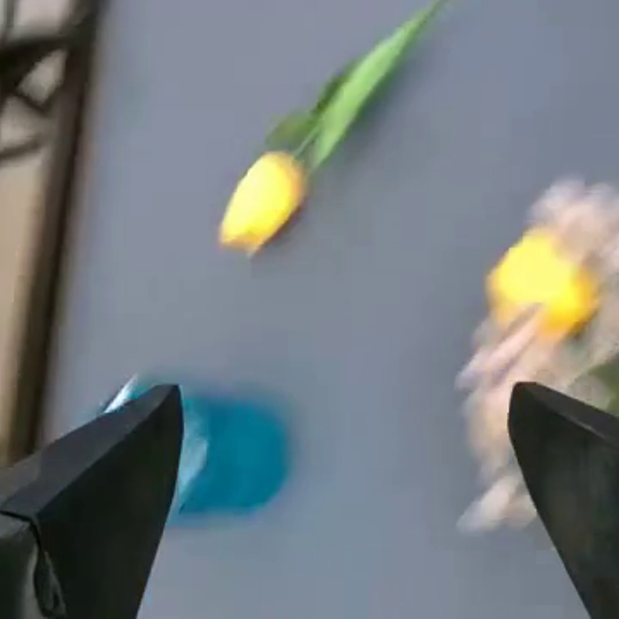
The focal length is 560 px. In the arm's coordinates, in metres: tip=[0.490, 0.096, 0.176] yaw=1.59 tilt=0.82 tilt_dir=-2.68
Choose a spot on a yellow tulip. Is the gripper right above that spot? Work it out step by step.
Yellow tulip: at (267, 196)
Going straight down, the gripper lands at: (473, 480)
Offset right in the picture ≈ -0.087 m
Offset up in the picture ≈ 0.150 m
Picture right, in the arm's axes = (cos(yaw), sin(yaw)) = (cos(1.59), sin(1.59)) = (-0.019, 1.000)
Picture up, in the arm's axes = (-sin(yaw), cos(yaw)) = (-1.000, -0.019)
Move = offset right * picture right + offset up * picture up = -0.087 * (-0.019, 1.000) + 0.150 * (-1.000, -0.019) = (-0.148, -0.090) m
Target = tip + move = (0.490, 0.096) + (-0.148, -0.090) = (0.342, 0.006) m
Length of the move = sqrt((-0.148)^2 + (-0.090)^2) = 0.173 m
Lined up (within 0.02 m)? 0.173 >= 0.02, so no
